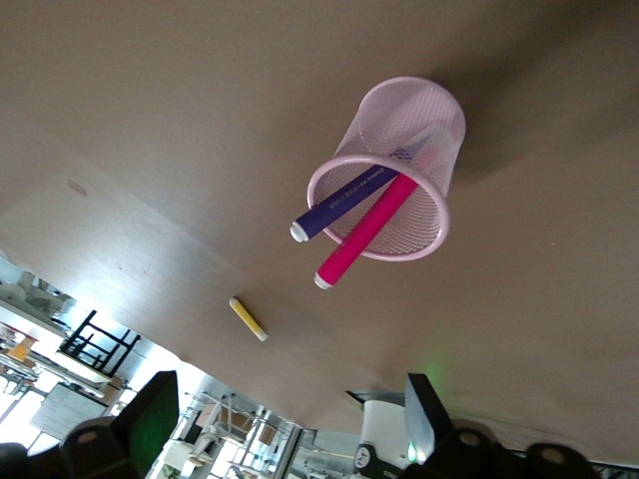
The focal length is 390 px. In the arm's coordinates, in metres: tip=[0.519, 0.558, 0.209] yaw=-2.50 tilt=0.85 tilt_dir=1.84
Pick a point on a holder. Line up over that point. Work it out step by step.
Holder: pixel (420, 121)
Going straight down, the gripper lands at: (385, 175)
Gap right in the picture ≈ 0.011 m
Gap up in the picture ≈ 0.019 m
Picture right, in the arm's axes = (cos(yaw), sin(yaw)) = (cos(-2.50), sin(-2.50)) = (-0.801, -0.598)
Picture up, in the arm's axes = (-sin(yaw), cos(yaw)) = (0.598, -0.801)
Move = gap right × picture right + gap up × picture up = 0.011 × (-0.801, -0.598) + 0.019 × (0.598, -0.801) = (0.003, -0.022) m
Target = tip + move = (0.519, 0.558) + (0.003, -0.022) = (0.522, 0.536) m
Distance to move = √(0.003² + (-0.022)²) = 0.022 m
Lined up before the move (within 0.02 m)? 0.022 ≥ 0.02, so no
